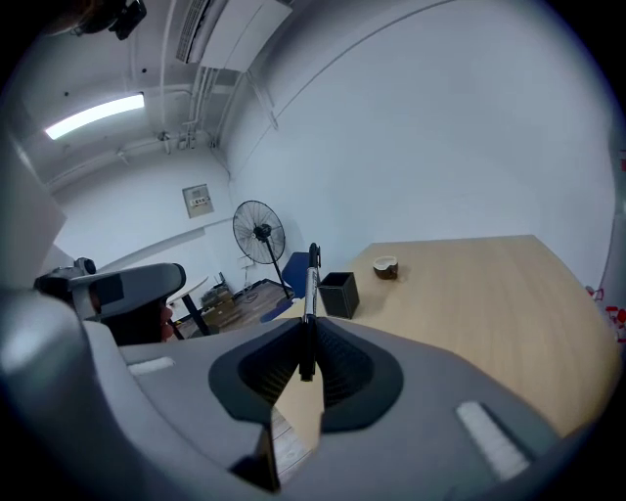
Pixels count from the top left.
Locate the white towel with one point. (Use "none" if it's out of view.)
none

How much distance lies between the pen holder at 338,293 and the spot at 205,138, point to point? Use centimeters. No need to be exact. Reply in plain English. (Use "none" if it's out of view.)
The direct distance between the pen holder at 338,293 and the spot at 205,138 works out to 344 cm.

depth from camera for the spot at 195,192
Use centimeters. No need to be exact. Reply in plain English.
From the lens, the spot at 195,192 is about 226 cm away.

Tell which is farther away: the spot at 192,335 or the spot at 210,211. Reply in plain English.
Checking the spot at 192,335 against the spot at 210,211, the farther from the camera turns out to be the spot at 210,211.

